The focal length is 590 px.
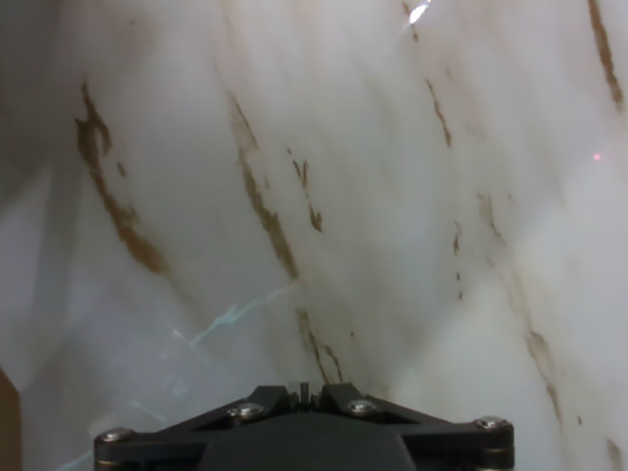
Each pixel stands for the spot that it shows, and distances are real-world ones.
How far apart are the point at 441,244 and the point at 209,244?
0.12 meters

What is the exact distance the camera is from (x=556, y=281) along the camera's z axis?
12.35 inches

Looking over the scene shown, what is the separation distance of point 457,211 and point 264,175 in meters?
0.10

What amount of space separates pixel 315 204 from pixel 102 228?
0.12 m

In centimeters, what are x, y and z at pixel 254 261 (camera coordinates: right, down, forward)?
(-3.2, 1.4, 31.6)

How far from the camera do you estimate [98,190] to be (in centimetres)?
31.7

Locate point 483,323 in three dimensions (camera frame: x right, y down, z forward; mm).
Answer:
(90, 47, 314)

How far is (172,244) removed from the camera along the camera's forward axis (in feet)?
1.04

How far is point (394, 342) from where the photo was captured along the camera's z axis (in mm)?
314

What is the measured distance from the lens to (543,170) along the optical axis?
31.5cm

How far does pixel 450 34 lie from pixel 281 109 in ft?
0.33

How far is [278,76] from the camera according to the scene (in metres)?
0.32

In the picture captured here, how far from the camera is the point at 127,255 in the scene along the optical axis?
0.32 m

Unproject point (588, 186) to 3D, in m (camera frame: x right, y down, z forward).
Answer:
(0.146, -0.026, 0.315)

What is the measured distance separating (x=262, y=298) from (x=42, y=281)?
11.7 cm

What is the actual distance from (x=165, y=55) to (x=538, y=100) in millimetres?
201

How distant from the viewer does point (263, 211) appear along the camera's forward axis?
31.6cm

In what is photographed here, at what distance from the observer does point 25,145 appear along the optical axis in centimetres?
31.8
